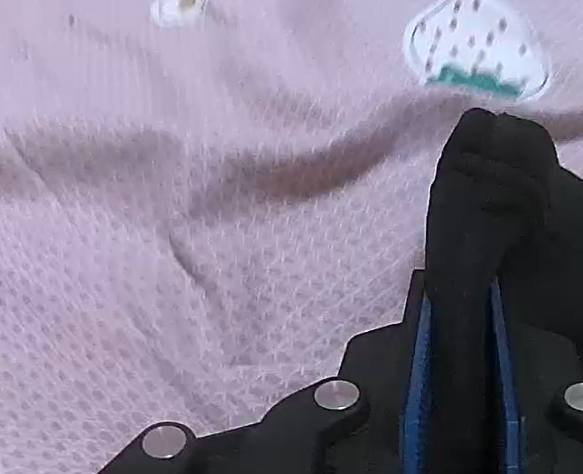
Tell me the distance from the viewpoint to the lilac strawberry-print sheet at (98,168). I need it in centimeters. It's roughly 16.2 centimetres from the lens.
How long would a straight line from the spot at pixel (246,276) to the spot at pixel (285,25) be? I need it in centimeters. 12.8 centimetres
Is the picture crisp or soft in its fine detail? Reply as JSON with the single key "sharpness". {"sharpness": "soft"}
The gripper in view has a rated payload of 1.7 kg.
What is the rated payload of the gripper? The gripper's rated payload is 1.7 kg.
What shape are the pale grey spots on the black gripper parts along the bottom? Round, like small discs.
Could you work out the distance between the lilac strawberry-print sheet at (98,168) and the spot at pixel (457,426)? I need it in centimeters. About 12.2 centimetres apart.
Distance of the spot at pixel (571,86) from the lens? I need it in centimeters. 18.6 centimetres from the camera.
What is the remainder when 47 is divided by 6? The remainder is 5.
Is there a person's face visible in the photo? No, there isn't.
